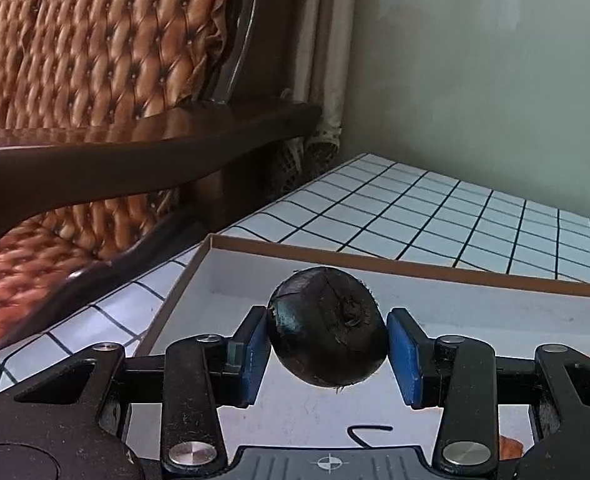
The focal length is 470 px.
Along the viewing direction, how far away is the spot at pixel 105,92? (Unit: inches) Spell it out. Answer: Twenty-four inches
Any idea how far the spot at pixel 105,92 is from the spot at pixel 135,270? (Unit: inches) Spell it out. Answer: Eleven inches
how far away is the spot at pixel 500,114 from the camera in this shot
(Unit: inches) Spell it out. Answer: Twenty-three inches
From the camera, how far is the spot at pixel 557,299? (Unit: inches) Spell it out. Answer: Eleven inches
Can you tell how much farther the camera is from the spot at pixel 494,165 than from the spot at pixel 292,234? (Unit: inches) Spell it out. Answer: Seven inches
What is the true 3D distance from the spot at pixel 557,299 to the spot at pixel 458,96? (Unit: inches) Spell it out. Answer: Sixteen inches
